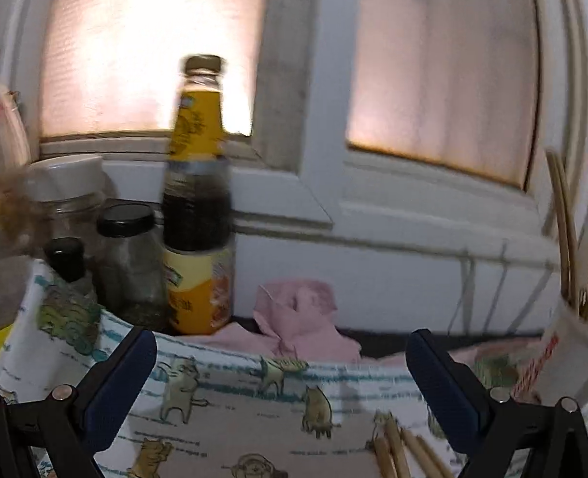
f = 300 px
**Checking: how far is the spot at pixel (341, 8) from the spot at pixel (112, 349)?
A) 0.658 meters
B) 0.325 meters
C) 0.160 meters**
B

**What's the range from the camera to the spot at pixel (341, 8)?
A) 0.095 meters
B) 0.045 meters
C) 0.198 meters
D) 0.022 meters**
C

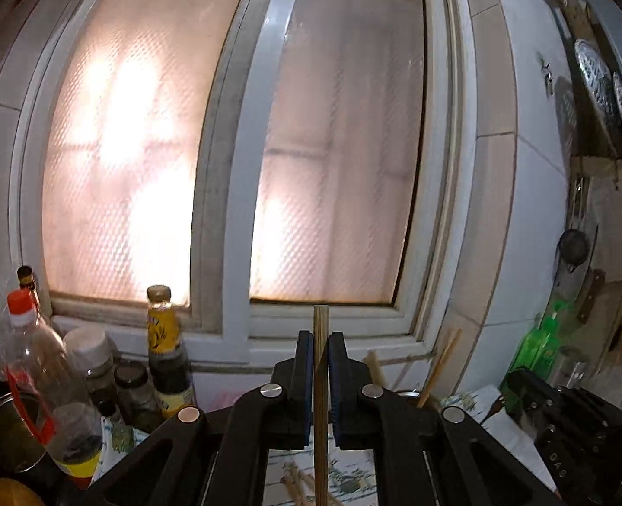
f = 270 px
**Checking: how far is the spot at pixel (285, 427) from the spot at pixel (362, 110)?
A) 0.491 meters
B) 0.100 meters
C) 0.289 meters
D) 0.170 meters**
A

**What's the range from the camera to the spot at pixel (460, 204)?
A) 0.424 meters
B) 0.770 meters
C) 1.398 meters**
A

